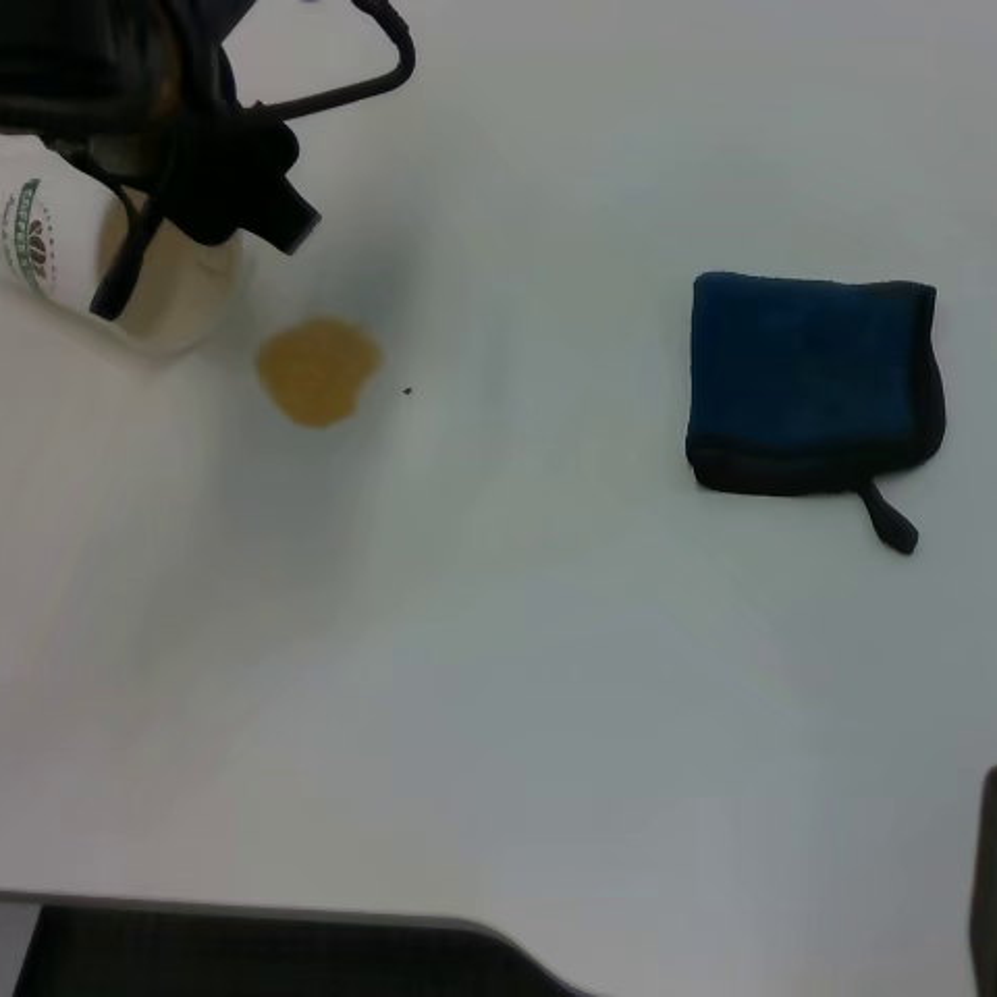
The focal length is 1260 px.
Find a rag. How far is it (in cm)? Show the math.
Position in the image: (815, 387)
Endpoints: (689, 407), (944, 419)
Apparent span = √((944 - 689)² + (419 - 407)²) = 255 px
Real span ≈ 11.5 cm
Distance = focal length × real span / apparent span = 1260 × 11.5 / 255 = 56.8 cm
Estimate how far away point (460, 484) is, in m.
0.574
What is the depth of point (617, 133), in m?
0.690
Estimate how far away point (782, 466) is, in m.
0.551
